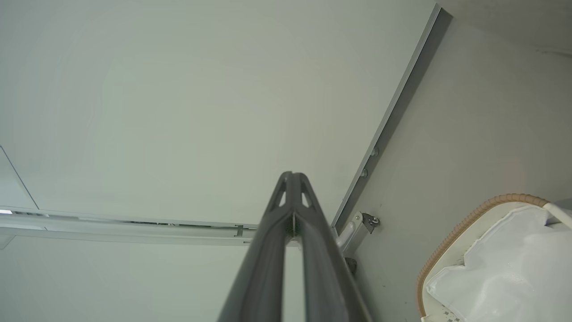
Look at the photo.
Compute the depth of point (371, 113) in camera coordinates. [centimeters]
64.5

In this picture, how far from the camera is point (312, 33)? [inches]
20.2

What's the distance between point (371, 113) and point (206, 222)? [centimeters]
70.1

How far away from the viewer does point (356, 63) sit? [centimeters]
56.0

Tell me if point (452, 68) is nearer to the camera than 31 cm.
no

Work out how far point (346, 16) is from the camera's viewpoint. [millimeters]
499

